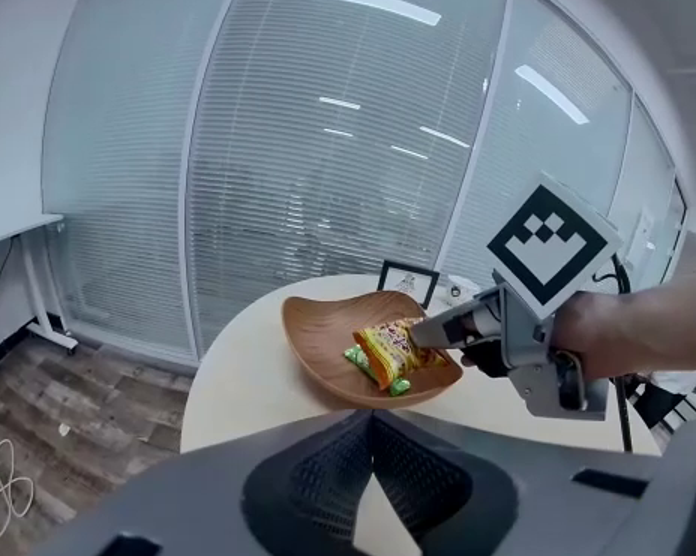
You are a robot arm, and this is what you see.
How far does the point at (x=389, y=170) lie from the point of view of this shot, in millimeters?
830 mm

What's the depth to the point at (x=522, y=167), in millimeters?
802 mm

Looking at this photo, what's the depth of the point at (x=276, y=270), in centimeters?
94.6 cm

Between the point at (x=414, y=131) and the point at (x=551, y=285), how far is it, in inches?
35.4 in

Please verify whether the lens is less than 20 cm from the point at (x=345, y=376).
Nope

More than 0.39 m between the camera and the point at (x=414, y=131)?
Yep

